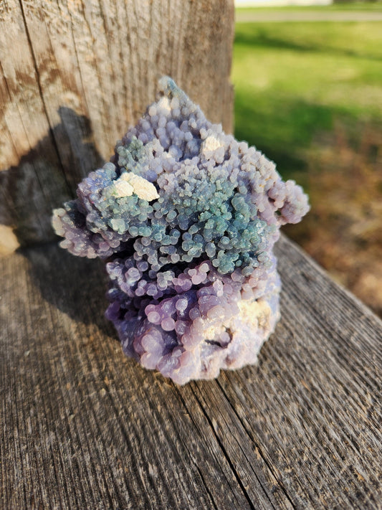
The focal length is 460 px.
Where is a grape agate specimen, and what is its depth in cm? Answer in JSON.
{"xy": [184, 240], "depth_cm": 13.6}
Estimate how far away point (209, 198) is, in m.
0.132
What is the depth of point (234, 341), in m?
0.146
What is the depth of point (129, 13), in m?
0.159
